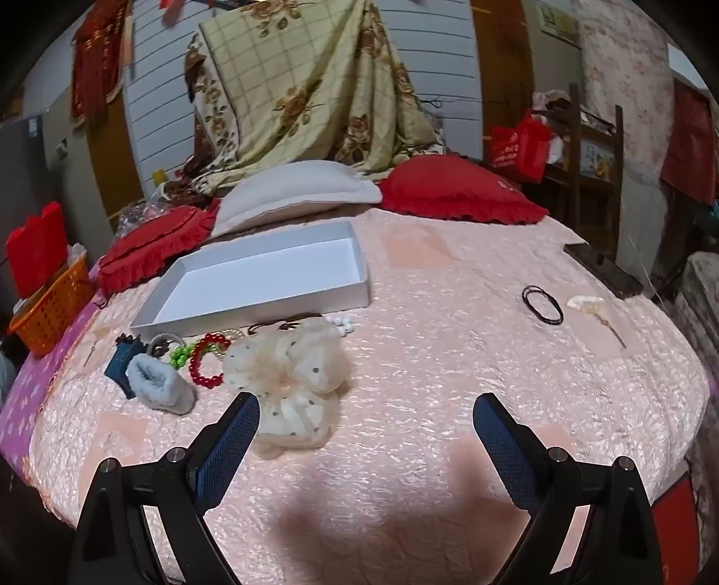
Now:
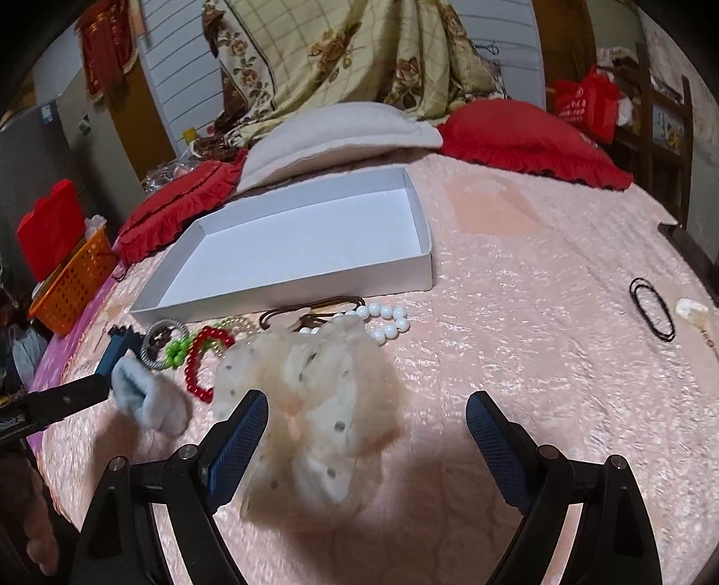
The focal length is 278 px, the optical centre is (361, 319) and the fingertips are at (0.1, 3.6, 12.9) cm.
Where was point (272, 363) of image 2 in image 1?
[266, 349]
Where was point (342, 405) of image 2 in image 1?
[316, 360]
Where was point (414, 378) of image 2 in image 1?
[358, 357]
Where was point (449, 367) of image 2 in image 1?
[381, 350]
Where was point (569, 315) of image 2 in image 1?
[466, 315]
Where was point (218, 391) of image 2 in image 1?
[227, 370]
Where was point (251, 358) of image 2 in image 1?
[248, 349]
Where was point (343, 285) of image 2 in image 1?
[307, 305]
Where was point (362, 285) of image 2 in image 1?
[320, 305]
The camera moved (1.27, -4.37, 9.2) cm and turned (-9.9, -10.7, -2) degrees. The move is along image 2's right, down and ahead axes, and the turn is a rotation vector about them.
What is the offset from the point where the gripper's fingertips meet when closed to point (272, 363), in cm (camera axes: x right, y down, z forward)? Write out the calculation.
Same point in image 1: (266, 349)
Lens distortion: small
With the camera's turn undone = (266, 349) rotated by (9.9, 10.7, 2) degrees = (321, 298)
Shift in y = 298 - 363 = -65 px
Pixels from centre = 298 - 319 = -21 px
Depth = (focal length * move down - pixels from centre * move ahead) / shift = (278 * (-4.37) - (-21) * 9.2) / (-65) = (-1214.86 - (-193.2)) / (-65) = -1021.66 / (-65) = 15.7 cm
Right of the camera ~ -5.3 cm
Down from the camera ~ 2.6 cm
From the fingertips = (right, down, depth) - fingertips = (-5.3, 2.6, 15.7) - (0.1, 3.6, 12.9) = (-5.4, -1.0, 2.8) cm
Would closing now pinch that exact spot? no
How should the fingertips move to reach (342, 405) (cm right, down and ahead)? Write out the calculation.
Same point in image 1: (316, 360)
Lens distortion: small
With the camera's turn undone = (316, 360) rotated by (9.9, 10.7, 2) degrees = (368, 311)
Shift in y = 311 - 405 = -94 px
Pixels from centre = 311 - 319 = -8 px
Depth = (focal length * move down - pixels from centre * move ahead) / shift = (278 * (-4.37) - (-8) * 9.2) / (-94) = (-1214.86 - (-73.6)) / (-94) = -1141.26 / (-94) = 12.1 cm
Right of the camera ~ -0.9 cm
Down from the camera ~ 3.9 cm
From the fingertips = (right, down, depth) - fingertips = (-0.9, 3.9, 12.1) - (0.1, 3.6, 12.9) = (-1.0, 0.3, -0.8) cm
Would closing now pinch that exact spot? yes
